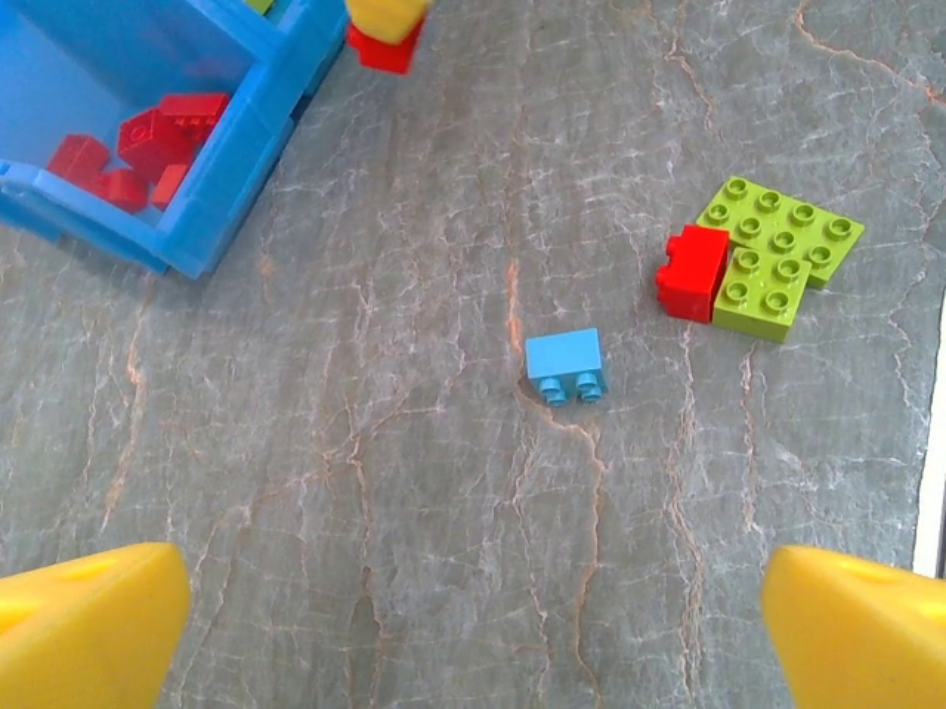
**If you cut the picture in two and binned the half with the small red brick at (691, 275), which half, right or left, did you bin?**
Right

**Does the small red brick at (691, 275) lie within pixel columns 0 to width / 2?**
No

